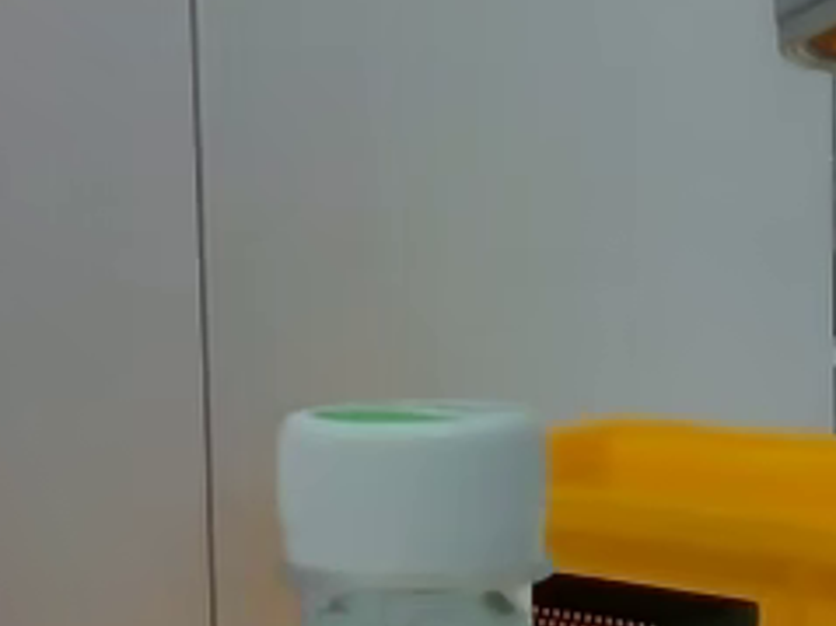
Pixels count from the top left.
Question: Am I right that the bottle cap is wider than 9 mm? (Y/N)
Answer: Y

Question: What size is the bottle cap along its longest edge?
Answer: Probably 30 mm.

Question: Tell me the distance from the viewpoint to the bottle cap.
Answer: Roughly 236 mm from the viewpoint.

